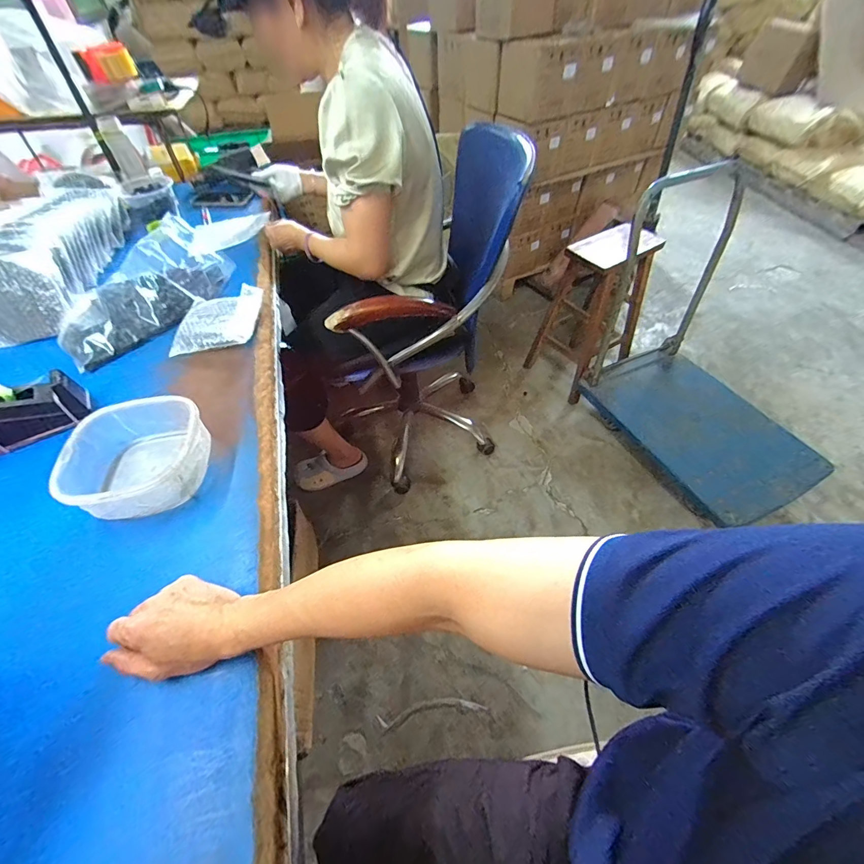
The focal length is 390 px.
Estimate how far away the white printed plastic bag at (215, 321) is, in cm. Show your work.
Edge pixels: (169, 357), (261, 290)
Actual span: about 22.4 cm
Span in the image = sqrt((261 - 169)^2 + (357 - 290)^2) = 114 px
Depth = focal length * actual span / span in the image = 390 * 22.4 / 114 = 76.6 cm
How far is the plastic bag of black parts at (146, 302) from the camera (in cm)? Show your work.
Edge pixels: (82, 371), (215, 253)
Actual span: about 35.3 cm
Span in the image = sqrt((215 - 82)^2 + (371 - 253)^2) = 178 px
Depth = focal length * actual span / span in the image = 390 * 35.3 / 178 = 77.3 cm
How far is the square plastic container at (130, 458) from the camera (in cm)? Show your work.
Edge pixels: (54, 463), (209, 463)
Actual span: about 21.6 cm
Span in the image = 209 - 54 = 155 px
Depth = focal length * actual span / span in the image = 390 * 21.6 / 155 = 54.3 cm
